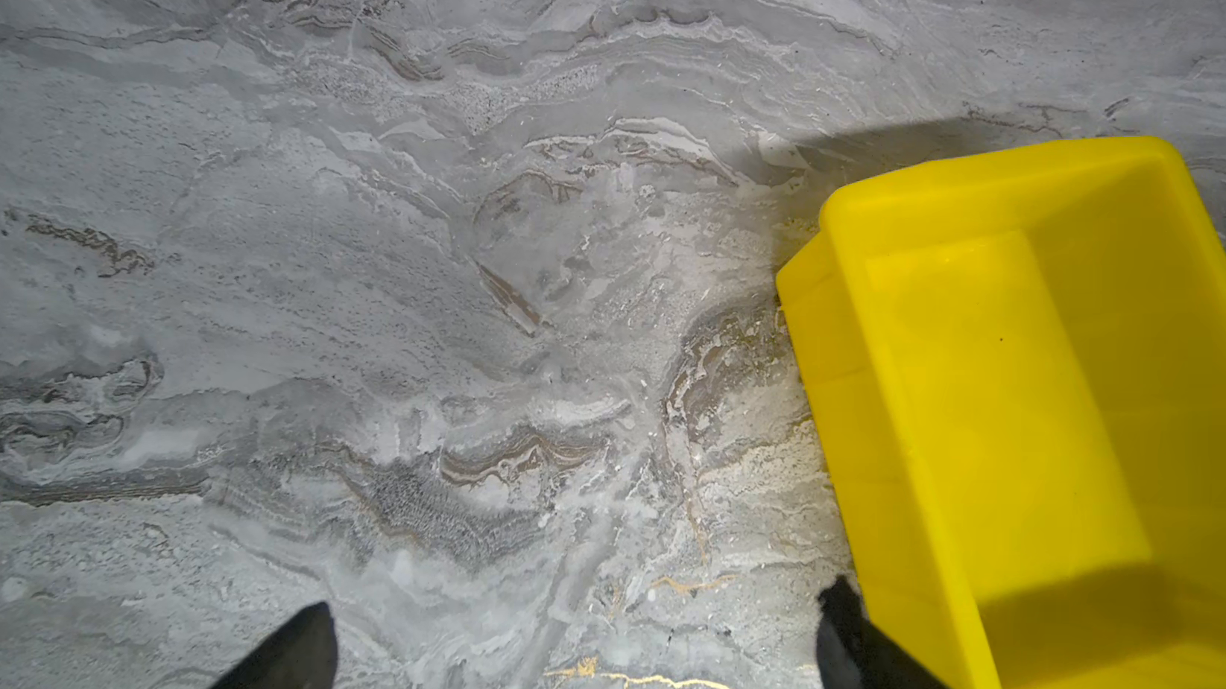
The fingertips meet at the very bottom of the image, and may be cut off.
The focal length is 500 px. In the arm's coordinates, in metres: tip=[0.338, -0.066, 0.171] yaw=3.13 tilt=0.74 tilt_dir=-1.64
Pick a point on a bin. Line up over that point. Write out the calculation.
Bin: at (1037, 410)
Spot straight below the gripper: (568, 560)
Offset right in the image ≈ 0.261 m
Offset up in the image ≈ 0.072 m
Image right, in the arm's axes = (cos(yaw), sin(yaw)) = (cos(3.13), sin(3.13)) = (-1.000, 0.012)
Image up, in the arm's axes = (-sin(yaw), cos(yaw)) = (-0.012, -1.000)
Move = offset right × image right + offset up × image up = 0.261 × (-1.000, 0.012) + 0.072 × (-0.012, -1.000) = (-0.262, -0.069) m
Target = tip + move = (0.338, -0.066) + (-0.262, -0.069) = (0.076, -0.135) m
Distance to move = √((-0.262)² + (-0.069)²) = 0.271 m
Already lined up (within 0.02 m)? 0.271 ≥ 0.02, so no
